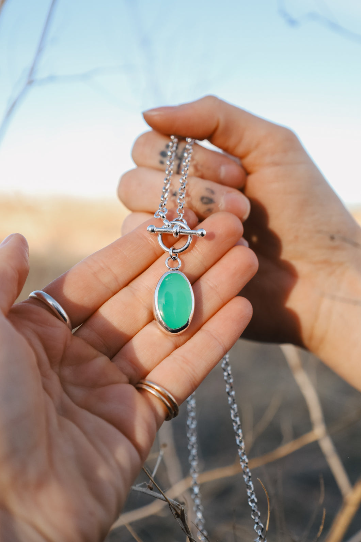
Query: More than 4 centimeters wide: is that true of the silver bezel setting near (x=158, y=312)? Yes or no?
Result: No.
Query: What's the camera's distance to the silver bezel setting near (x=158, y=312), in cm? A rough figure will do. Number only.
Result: 19
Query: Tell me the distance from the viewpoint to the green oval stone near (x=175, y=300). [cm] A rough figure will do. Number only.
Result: 19
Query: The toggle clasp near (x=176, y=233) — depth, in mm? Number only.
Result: 199
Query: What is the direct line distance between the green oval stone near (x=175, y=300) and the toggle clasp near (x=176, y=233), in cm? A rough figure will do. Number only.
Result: 3
